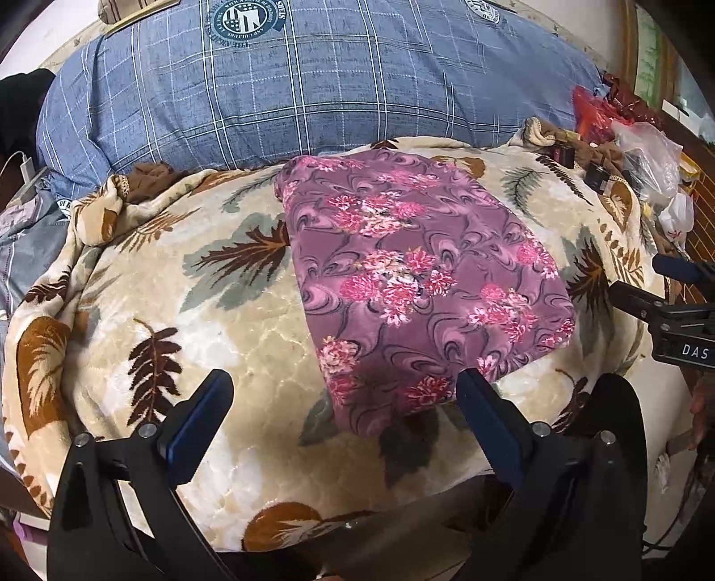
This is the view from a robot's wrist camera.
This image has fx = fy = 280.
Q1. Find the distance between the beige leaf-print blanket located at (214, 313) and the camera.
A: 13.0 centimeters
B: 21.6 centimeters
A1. B

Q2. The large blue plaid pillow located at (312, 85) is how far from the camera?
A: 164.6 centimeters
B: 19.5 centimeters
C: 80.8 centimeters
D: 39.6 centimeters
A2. D

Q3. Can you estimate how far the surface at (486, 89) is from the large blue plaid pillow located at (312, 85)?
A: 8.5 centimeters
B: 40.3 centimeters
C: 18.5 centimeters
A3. B

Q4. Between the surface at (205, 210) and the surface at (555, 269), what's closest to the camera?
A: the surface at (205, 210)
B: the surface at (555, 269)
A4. B

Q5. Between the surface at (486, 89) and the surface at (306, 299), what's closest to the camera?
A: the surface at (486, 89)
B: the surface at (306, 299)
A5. B

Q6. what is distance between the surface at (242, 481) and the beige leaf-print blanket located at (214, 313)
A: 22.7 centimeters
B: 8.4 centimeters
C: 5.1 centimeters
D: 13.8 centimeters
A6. D

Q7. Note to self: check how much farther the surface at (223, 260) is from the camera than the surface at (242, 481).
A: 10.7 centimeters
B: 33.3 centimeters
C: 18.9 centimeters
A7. A

